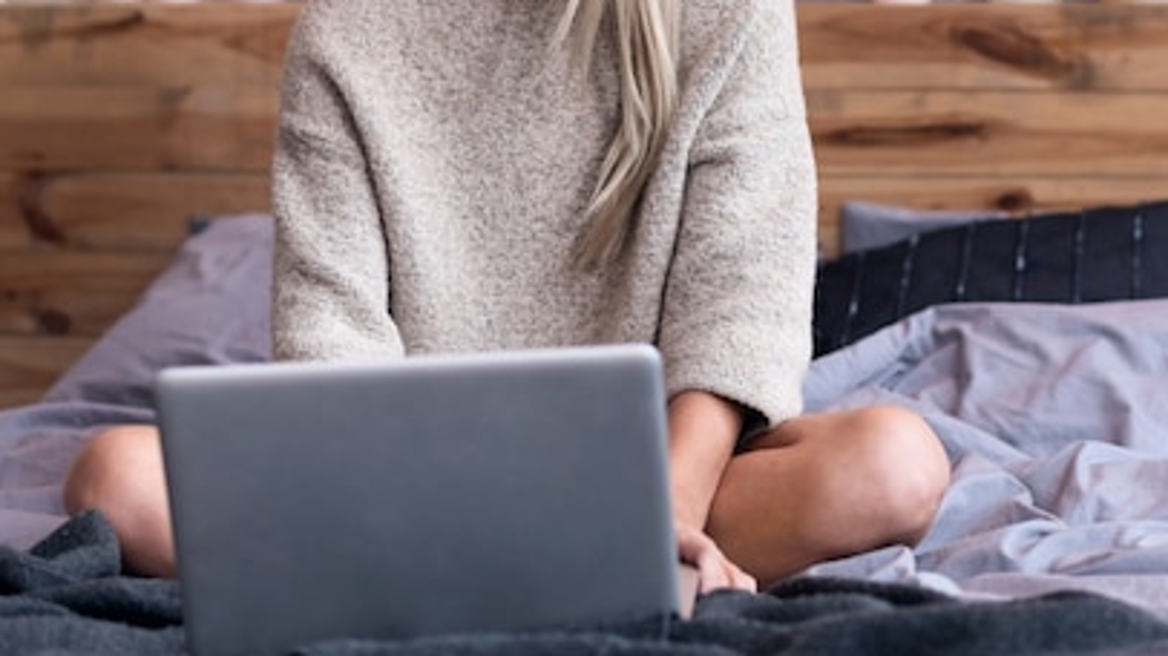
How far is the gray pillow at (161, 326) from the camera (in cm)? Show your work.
Edges: (265, 214), (92, 403)
Real span ≈ 29.1 cm
Span in pixels = sqrt((265 - 92)^2 + (403 - 214)^2) = 256 px
Focal length ≈ 2630 px
Distance from the camera = focal length * real span / span in pixels = 2630 * 29.1 / 256 = 299.0 cm
